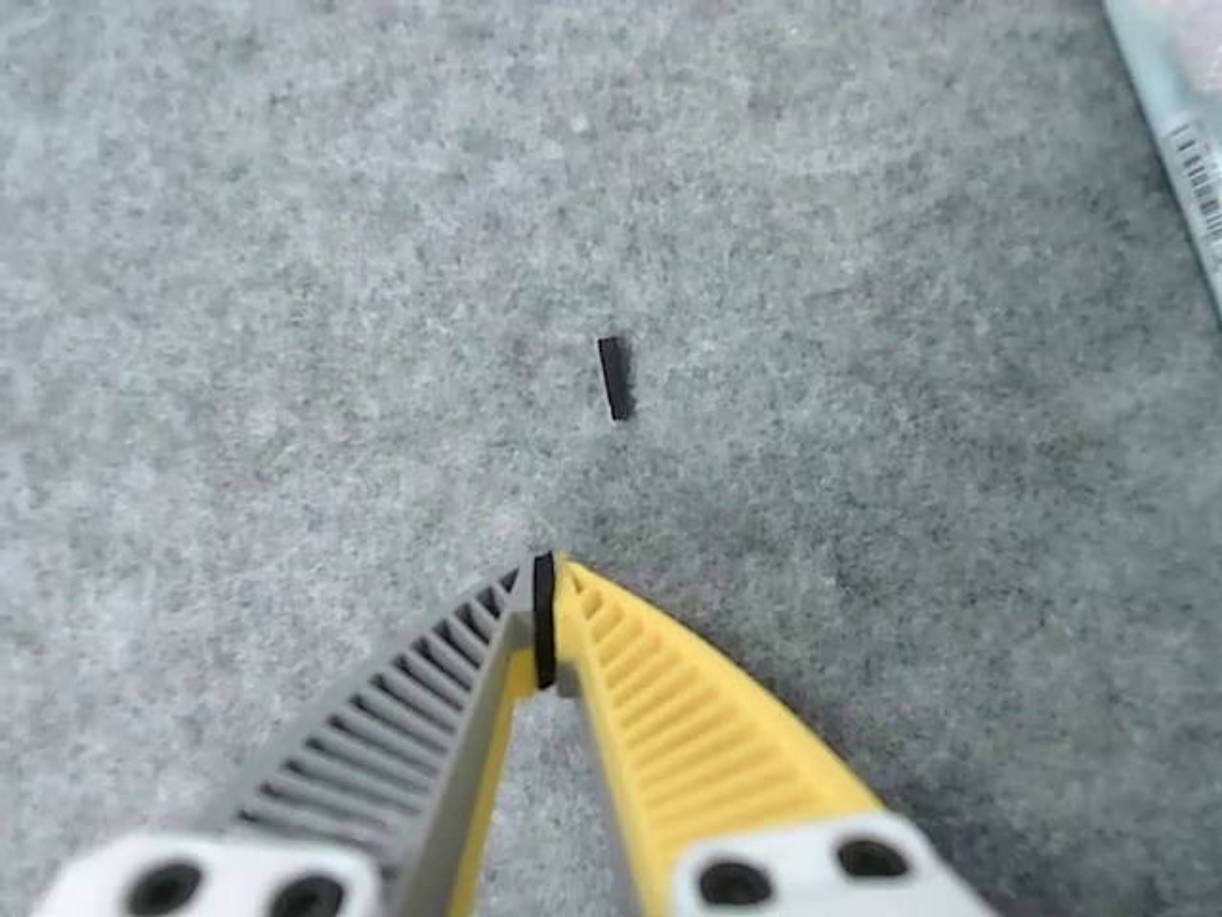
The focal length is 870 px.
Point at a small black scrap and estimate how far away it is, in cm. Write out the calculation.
Location: (615, 375)
Endpoints: (610, 336), (624, 419)
Apparent size = √((624 - 610)² + (419 - 336)²) = 84 px
Physical size ≈ 1.3 cm
Distance from the camera = focal length × physical size / apparent size = 870 × 1.3 / 84 = 13.5 cm
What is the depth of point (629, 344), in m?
0.137
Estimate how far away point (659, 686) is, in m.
0.105
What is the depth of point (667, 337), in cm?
13.7
